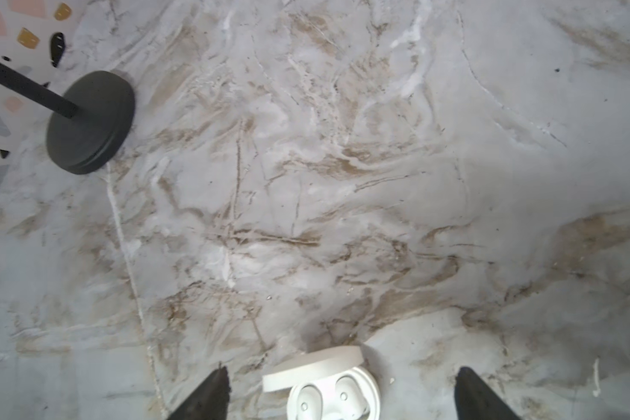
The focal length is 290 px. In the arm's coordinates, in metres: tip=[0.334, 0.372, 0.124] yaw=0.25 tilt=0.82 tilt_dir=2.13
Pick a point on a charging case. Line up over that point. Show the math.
Charging case: pixel (315, 369)
Going straight down, the gripper lands at: (389, 349)
Offset right in the picture ≈ -0.031 m
Offset up in the picture ≈ -0.005 m
Picture right, in the arm's axes = (cos(yaw), sin(yaw)) = (cos(0.25), sin(0.25)) = (0.969, 0.247)
Picture up, in the arm's axes = (-sin(yaw), cos(yaw)) = (-0.247, 0.969)
Move = offset right * picture right + offset up * picture up = -0.031 * (0.969, 0.247) + (-0.005) * (-0.247, 0.969) = (-0.029, -0.013) m
New position = tip + move = (0.334, 0.372) + (-0.029, -0.013) = (0.305, 0.359) m
Length of the move = sqrt((-0.029)^2 + (-0.013)^2) = 0.032 m
Lined up before the move (within 0.02 m)? 0.032 >= 0.02, so no
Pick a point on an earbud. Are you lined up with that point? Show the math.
Earbud: pixel (310, 400)
Going straight down, the gripper lands at: (389, 349)
Offset right in the picture ≈ -0.046 m
Offset up in the picture ≈ -0.025 m
Picture right, in the arm's axes = (cos(yaw), sin(yaw)) = (cos(0.25), sin(0.25)) = (0.969, 0.247)
Picture up, in the arm's axes = (-sin(yaw), cos(yaw)) = (-0.247, 0.969)
Move = offset right * picture right + offset up * picture up = -0.046 * (0.969, 0.247) + (-0.025) * (-0.247, 0.969) = (-0.038, -0.036) m
New position = tip + move = (0.334, 0.372) + (-0.038, -0.036) = (0.296, 0.336) m
Length of the move = sqrt((-0.038)^2 + (-0.036)^2) = 0.052 m
Lined up (within 0.02 m)? 0.052 >= 0.02, so no
